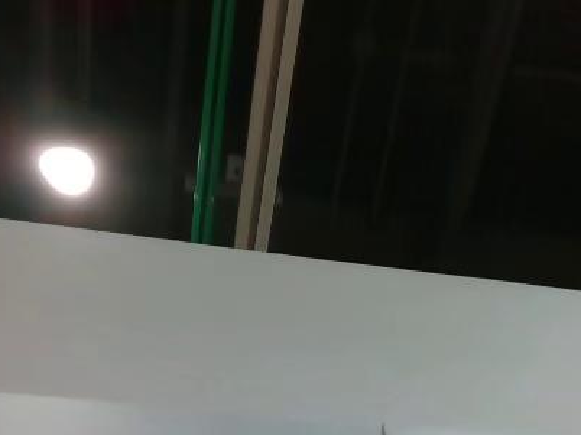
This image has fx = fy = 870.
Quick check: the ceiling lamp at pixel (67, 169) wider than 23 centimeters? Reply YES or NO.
NO.
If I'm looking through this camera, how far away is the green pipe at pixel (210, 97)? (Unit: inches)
88.4 inches.
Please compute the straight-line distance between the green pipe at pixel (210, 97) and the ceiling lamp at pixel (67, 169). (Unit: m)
0.432 meters.
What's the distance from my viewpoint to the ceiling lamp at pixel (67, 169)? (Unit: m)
2.317 meters.
